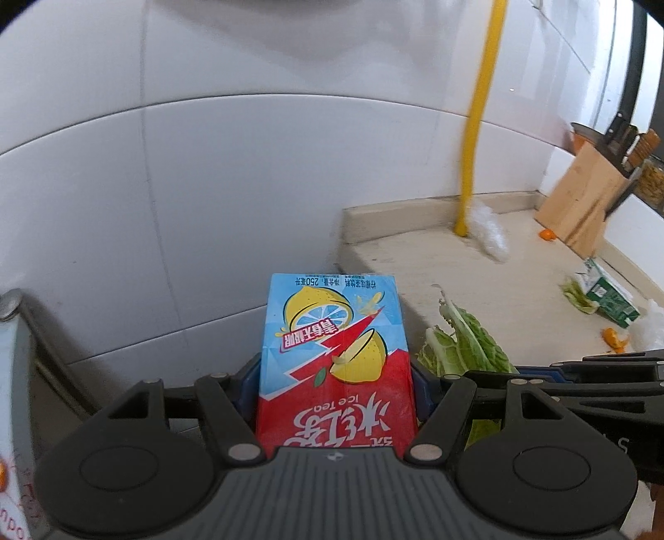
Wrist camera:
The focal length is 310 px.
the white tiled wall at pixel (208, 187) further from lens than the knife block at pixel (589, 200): No
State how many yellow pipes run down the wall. There is one yellow pipe.
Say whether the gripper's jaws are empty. No, they aren't.
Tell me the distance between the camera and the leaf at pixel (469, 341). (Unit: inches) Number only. 6.6
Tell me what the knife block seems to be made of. Wood
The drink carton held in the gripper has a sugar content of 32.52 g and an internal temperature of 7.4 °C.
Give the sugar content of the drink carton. 32.52 g
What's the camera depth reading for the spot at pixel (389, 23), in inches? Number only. 8.5
